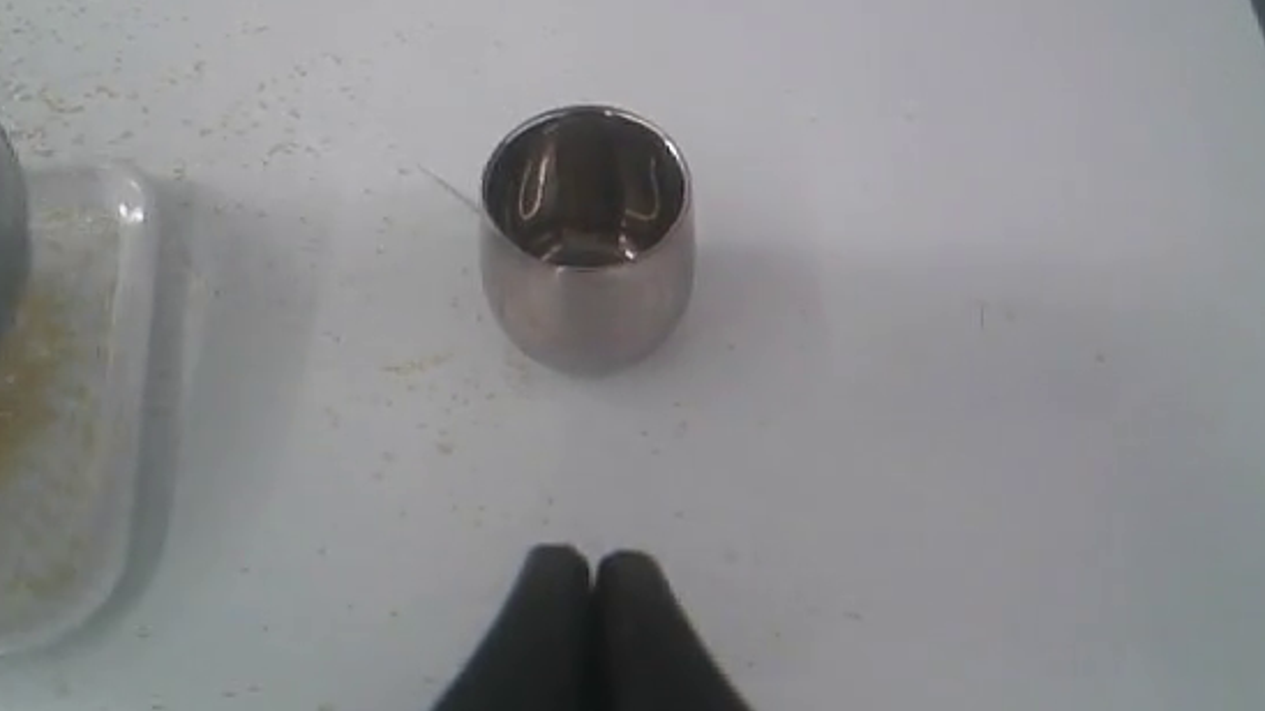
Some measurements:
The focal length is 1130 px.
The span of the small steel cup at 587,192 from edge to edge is 6.8 centimeters.
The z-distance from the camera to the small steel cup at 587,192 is 40.7 centimeters.
